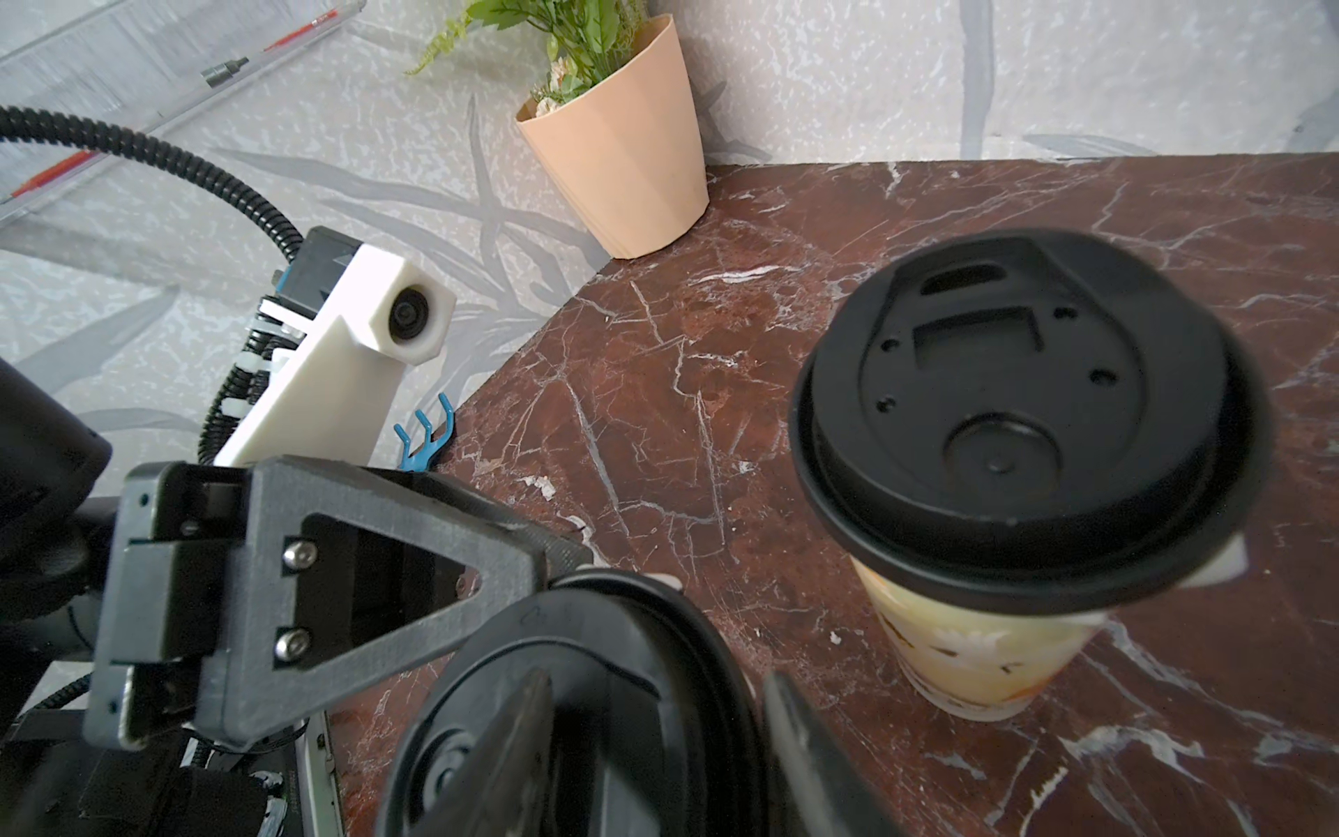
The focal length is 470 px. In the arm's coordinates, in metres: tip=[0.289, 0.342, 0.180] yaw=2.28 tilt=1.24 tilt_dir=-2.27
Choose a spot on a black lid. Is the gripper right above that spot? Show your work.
Black lid: pixel (1029, 420)
Going straight down, the gripper lands at: (657, 690)
Gap right in the image ≈ 0.082 m
Gap up in the image ≈ 0.037 m
Image right, in the arm's axes = (cos(yaw), sin(yaw)) = (cos(2.28), sin(2.28)) = (-0.651, 0.759)
Image up, in the arm's axes = (-sin(yaw), cos(yaw)) = (-0.759, -0.651)
Move = gap right × image right + gap up × image up = 0.082 × (-0.651, 0.759) + 0.037 × (-0.759, -0.651) = (-0.081, 0.038) m
Goal = tip + move = (0.289, 0.342) + (-0.081, 0.038) = (0.208, 0.380) m
Length of the move = √((-0.081)² + 0.038²) = 0.089 m
Lined up (within 0.02 m)? 0.089 ≥ 0.02, so no
